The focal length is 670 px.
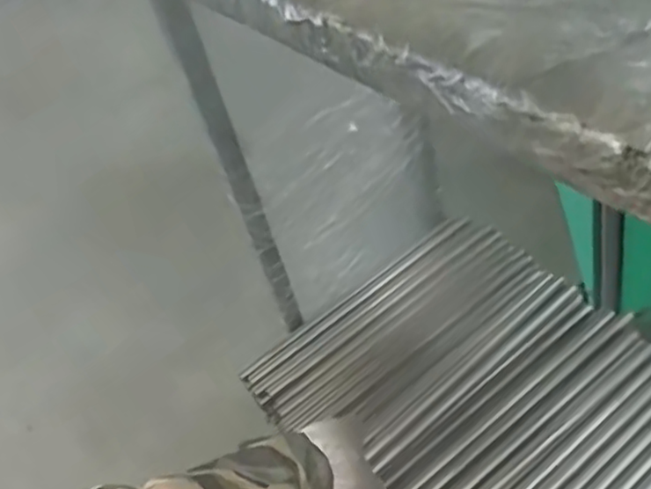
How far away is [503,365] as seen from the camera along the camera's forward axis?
66.8 cm

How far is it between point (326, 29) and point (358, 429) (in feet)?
1.335

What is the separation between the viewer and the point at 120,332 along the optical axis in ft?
4.970

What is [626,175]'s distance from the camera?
0.709 ft

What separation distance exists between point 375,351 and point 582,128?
564 mm

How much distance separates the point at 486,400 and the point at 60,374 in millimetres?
1111

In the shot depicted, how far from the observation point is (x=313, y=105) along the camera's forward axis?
0.689 m

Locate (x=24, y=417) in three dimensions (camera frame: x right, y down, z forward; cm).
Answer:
(-64.1, 36.8, 142.0)

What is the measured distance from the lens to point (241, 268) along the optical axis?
1.569 meters

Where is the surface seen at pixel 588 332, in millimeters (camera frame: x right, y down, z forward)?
(269, 90, 682)

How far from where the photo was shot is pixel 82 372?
4.823 ft

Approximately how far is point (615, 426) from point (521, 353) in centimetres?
10.8

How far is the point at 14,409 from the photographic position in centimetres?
143.1

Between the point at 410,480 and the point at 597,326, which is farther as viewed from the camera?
the point at 597,326

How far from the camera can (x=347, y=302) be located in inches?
32.47

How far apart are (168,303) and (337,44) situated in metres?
1.288

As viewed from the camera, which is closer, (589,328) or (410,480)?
(410,480)

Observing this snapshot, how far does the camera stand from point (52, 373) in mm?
1471

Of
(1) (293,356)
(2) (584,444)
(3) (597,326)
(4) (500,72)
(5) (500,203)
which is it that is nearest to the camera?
(4) (500,72)

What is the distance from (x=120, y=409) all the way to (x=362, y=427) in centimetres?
94.2

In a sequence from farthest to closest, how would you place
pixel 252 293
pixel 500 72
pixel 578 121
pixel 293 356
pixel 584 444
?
pixel 252 293
pixel 293 356
pixel 584 444
pixel 500 72
pixel 578 121

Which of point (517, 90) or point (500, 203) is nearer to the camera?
point (517, 90)

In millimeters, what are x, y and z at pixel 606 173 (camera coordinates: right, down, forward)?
(94, -24, 223)
